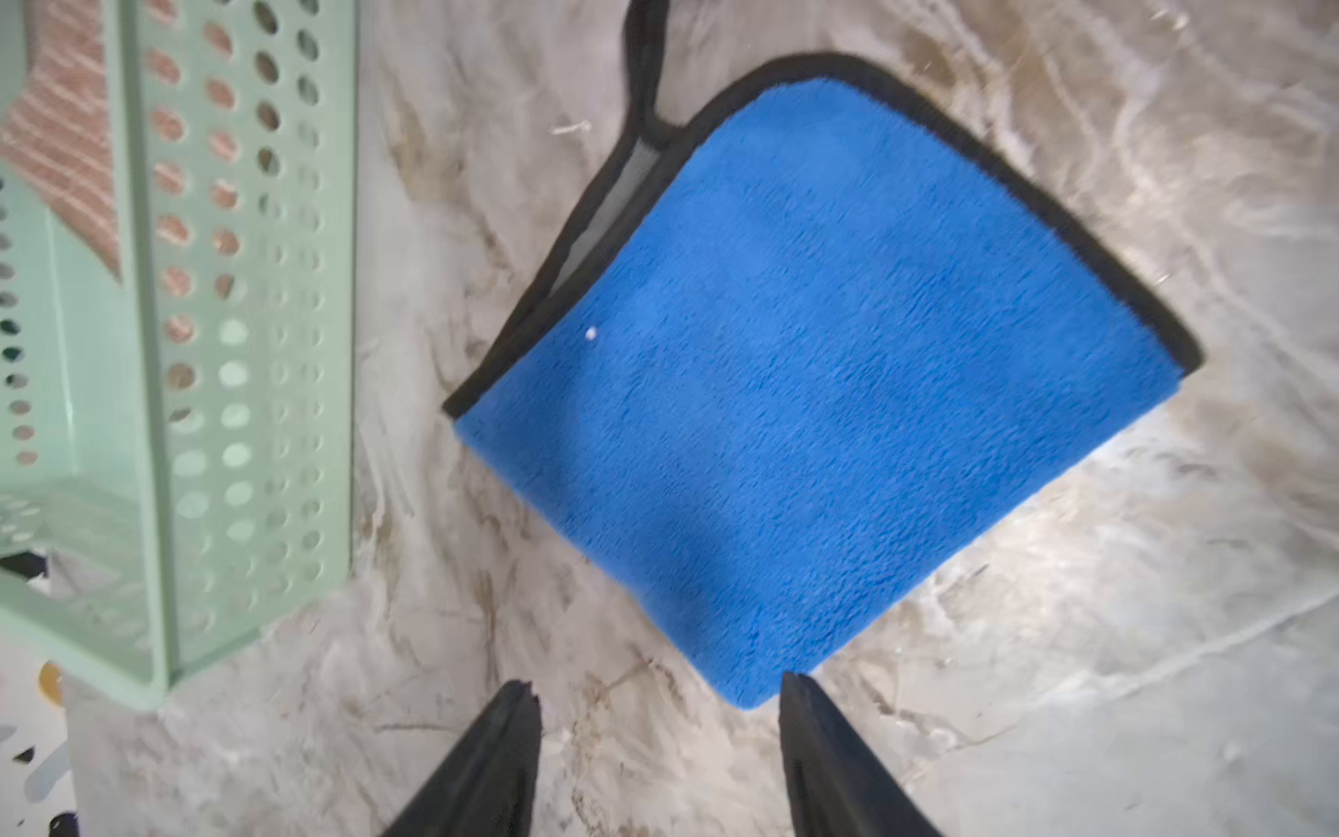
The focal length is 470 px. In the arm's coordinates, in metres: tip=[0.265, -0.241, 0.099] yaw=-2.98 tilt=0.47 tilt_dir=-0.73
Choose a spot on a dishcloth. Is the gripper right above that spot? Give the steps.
Dishcloth: at (797, 375)
Going straight down, the gripper lands at: (727, 555)
Gap right in the picture: about 0.022 m
Gap up in the picture: about 0.060 m
Picture right, in the arm's axes = (cos(yaw), sin(yaw)) = (cos(-2.98), sin(-2.98)) = (-0.987, -0.161)
Picture up, in the arm's axes = (-sin(yaw), cos(yaw)) = (0.161, -0.987)
Move = gap right * picture right + gap up * picture up = 0.022 * (-0.987, -0.161) + 0.060 * (0.161, -0.987) = (-0.012, -0.063) m
Target = tip + move = (0.265, -0.241) + (-0.012, -0.063) = (0.253, -0.304) m
Distance to move = sqrt((-0.012)^2 + (-0.063)^2) = 0.064 m
Lined up (within 0.02 m)? 0.064 >= 0.02, so no
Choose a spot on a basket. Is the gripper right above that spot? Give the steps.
Basket: at (240, 290)
Going straight down, the gripper lands at: (727, 555)
Gap right in the picture: about -0.165 m
Gap up in the picture: about 0.089 m
Picture right, in the arm's axes = (cos(yaw), sin(yaw)) = (cos(-2.98), sin(-2.98)) = (-0.987, -0.161)
Picture up, in the arm's axes = (-sin(yaw), cos(yaw)) = (0.161, -0.987)
Move = gap right * picture right + gap up * picture up = -0.165 * (-0.987, -0.161) + 0.089 * (0.161, -0.987) = (0.177, -0.061) m
Target = tip + move = (0.265, -0.241) + (0.177, -0.061) = (0.442, -0.302) m
Distance to move = sqrt(0.177^2 + (-0.061)^2) = 0.187 m
Lined up (within 0.02 m)? 0.187 >= 0.02, so no
